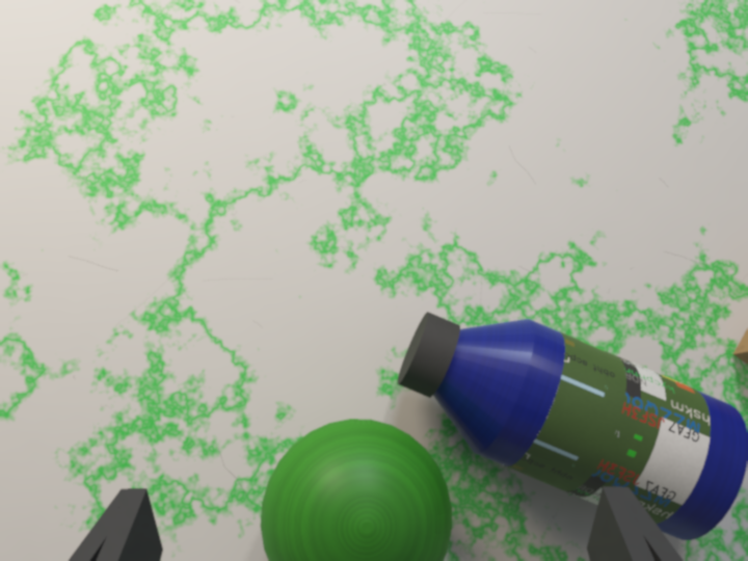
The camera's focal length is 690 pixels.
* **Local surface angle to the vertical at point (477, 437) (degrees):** 18 degrees
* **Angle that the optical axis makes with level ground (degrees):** 76 degrees
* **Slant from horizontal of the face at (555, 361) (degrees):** 24 degrees
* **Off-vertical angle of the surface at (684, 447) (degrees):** 89 degrees
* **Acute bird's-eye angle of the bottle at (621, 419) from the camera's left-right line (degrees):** 22 degrees
